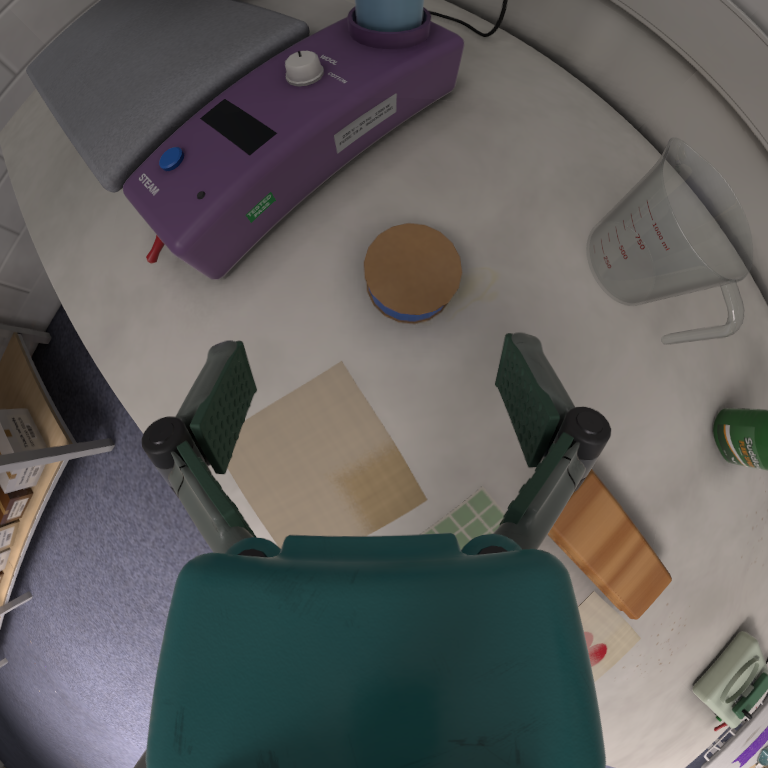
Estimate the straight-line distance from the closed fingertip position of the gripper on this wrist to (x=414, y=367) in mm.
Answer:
192

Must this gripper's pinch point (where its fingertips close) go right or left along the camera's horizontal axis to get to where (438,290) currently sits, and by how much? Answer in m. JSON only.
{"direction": "right", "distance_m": 0.048}

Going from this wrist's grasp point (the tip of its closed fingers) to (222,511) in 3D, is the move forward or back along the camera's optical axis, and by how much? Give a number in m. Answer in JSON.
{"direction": "back", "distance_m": 0.062}

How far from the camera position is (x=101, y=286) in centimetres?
32.8

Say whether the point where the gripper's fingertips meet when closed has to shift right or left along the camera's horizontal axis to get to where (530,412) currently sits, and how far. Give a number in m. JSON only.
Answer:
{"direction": "right", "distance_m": 0.050}

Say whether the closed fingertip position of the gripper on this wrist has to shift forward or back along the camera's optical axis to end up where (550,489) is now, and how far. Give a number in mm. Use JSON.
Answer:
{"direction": "back", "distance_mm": 59}

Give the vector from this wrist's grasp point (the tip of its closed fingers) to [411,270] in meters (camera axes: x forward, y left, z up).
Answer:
(0.151, -0.026, 0.084)

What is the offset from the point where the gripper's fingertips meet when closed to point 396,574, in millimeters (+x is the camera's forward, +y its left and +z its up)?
(-84, -6, -39)

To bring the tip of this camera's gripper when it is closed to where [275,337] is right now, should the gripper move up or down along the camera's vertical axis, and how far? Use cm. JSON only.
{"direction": "up", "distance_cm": 3.4}

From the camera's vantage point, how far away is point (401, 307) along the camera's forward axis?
0.940ft

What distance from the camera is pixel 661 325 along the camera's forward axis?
326 mm

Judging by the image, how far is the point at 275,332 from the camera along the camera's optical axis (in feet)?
1.070

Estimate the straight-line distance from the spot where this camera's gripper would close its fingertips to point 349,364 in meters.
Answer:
0.191

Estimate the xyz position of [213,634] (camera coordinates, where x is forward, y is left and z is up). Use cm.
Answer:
(4.2, 2.6, -3.8)

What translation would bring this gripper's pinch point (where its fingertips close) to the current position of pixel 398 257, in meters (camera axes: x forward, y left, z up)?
(0.151, -0.016, 0.095)

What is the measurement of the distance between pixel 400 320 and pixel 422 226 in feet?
0.283

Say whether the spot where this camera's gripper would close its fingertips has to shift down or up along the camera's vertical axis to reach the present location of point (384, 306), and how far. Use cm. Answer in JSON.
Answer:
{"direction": "up", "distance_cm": 5.6}

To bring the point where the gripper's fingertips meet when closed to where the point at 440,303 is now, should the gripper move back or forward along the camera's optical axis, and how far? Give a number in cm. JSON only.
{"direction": "forward", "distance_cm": 15.0}

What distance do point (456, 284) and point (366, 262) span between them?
0.076 meters

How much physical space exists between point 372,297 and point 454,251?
0.277 ft
